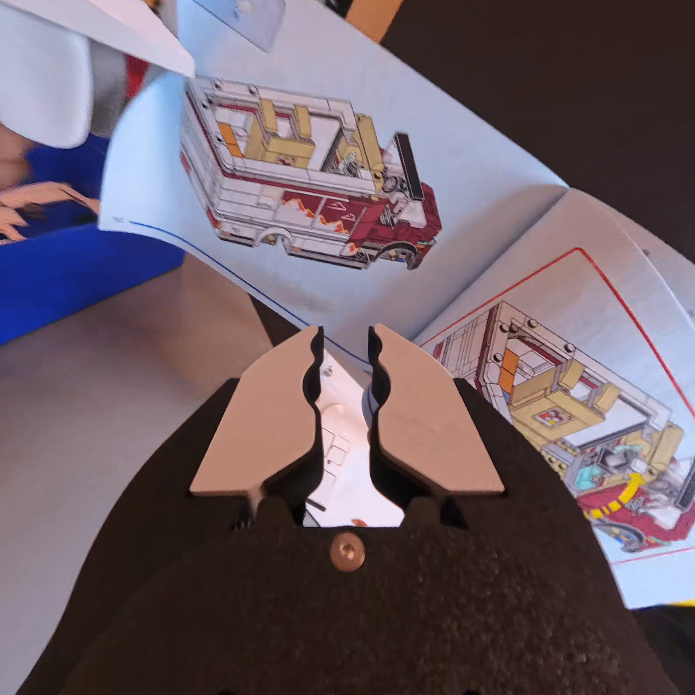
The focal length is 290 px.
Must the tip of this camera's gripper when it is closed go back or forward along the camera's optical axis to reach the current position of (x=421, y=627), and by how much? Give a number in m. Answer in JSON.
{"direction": "back", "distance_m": 0.103}

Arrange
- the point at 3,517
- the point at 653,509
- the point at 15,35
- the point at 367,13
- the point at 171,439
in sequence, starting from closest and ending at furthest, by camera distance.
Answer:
the point at 171,439 < the point at 15,35 < the point at 653,509 < the point at 367,13 < the point at 3,517

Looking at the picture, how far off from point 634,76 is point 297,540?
21.1cm

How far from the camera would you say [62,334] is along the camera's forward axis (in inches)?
10.88

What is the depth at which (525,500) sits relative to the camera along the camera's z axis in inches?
2.40

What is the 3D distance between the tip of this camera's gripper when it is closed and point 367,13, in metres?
0.186

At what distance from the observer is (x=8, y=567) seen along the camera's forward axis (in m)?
0.180

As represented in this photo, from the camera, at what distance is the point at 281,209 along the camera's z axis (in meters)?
0.154

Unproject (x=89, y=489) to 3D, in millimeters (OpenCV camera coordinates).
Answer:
(-193, 106, 218)

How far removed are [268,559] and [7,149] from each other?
0.687 ft

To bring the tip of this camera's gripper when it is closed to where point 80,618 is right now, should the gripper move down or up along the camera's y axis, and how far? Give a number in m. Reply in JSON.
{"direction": "down", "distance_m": 0.050}

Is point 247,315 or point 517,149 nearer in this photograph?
point 517,149

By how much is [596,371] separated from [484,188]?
9.6cm

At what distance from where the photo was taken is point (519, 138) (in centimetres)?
14.7

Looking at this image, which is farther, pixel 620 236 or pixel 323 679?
pixel 620 236

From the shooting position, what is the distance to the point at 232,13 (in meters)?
0.117

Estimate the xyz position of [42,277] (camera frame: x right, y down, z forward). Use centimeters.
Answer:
(-24.9, -5.7, 23.8)

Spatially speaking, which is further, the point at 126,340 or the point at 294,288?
the point at 126,340

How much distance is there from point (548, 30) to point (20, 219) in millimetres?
488

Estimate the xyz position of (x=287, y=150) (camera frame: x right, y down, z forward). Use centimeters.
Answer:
(-2.9, -9.5, 14.1)

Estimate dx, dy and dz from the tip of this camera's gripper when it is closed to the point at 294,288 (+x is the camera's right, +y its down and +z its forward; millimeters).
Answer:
(-31, -27, 29)

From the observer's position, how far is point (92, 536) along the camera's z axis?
0.204m

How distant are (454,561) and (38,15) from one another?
0.185 metres

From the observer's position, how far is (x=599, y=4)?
0.129 meters

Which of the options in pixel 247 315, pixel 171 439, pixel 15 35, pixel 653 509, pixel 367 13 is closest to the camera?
pixel 171 439

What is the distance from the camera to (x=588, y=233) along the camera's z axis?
0.123 m

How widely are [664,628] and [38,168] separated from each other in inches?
49.36
